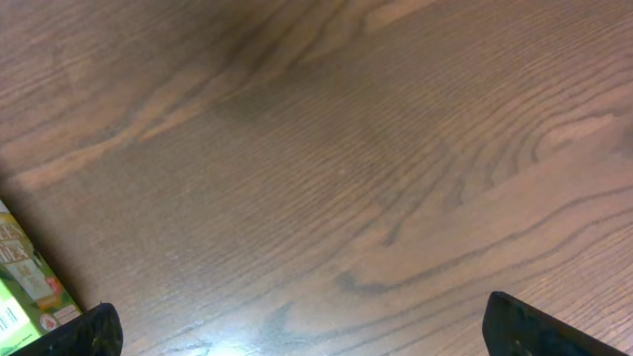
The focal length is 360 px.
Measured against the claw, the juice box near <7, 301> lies left.
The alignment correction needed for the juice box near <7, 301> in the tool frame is 0.190 meters to the left and 0.089 meters down.
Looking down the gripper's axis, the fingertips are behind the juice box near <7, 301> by 0.113 meters.
